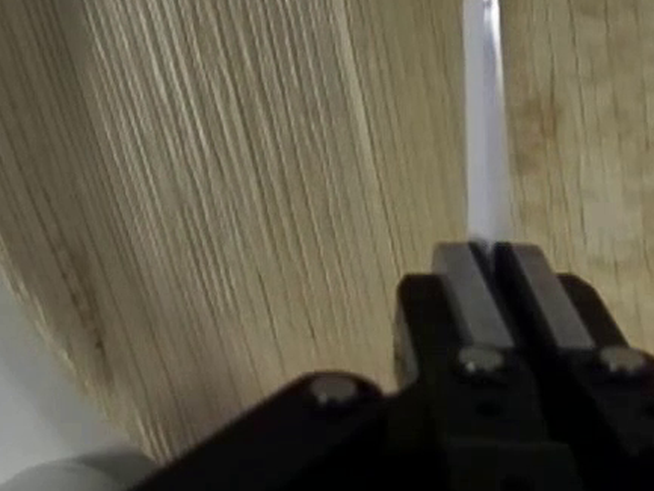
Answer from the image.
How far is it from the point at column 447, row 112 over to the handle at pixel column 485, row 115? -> 83mm
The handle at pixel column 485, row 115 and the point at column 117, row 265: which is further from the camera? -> the point at column 117, row 265
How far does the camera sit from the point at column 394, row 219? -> 262mm
